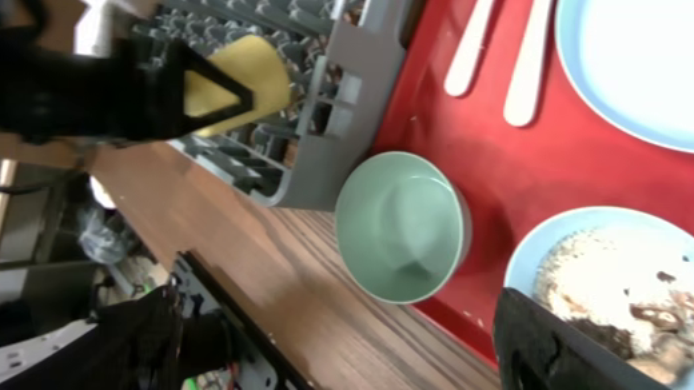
* **fingertip move to the plate at (662, 8) (L/R, U/D, F/B):** Right 21.2 cm / up 3.8 cm / forward 22.3 cm
